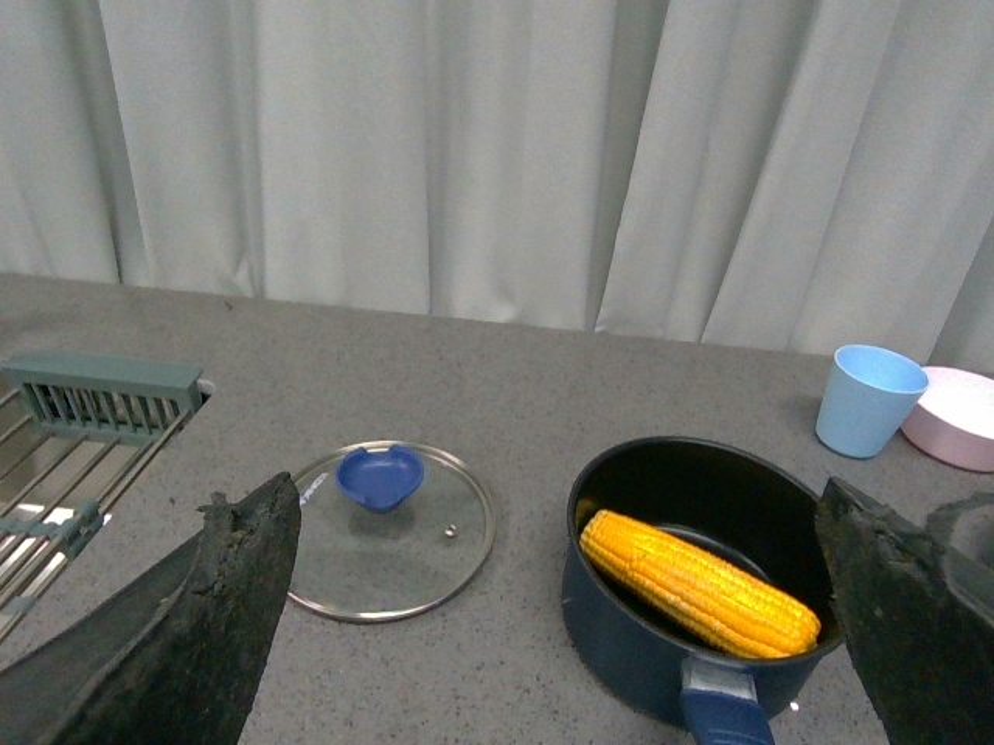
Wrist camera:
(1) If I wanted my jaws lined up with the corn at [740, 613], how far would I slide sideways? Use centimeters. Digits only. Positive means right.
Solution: 12.3
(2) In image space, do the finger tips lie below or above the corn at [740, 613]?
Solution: above
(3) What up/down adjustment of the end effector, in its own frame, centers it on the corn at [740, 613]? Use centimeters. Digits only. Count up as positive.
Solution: -21.1
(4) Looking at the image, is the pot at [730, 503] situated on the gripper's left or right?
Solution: right
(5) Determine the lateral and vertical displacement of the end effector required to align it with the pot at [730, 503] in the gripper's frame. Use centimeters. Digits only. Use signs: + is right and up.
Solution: 15.6, -22.6
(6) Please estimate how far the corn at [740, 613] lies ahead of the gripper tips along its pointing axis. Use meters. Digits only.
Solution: 0.149
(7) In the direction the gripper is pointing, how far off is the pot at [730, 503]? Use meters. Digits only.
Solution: 0.256
